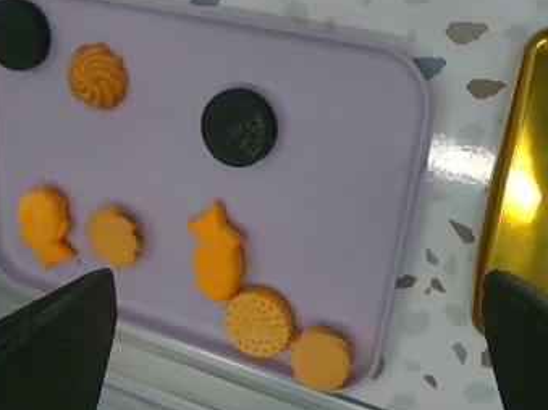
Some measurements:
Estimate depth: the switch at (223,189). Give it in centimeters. This image doesn't seem to have a switch in it.
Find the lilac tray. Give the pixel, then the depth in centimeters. (372,133), 35.6 cm
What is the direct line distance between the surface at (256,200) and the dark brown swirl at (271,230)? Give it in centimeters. I don't see a dark brown swirl.
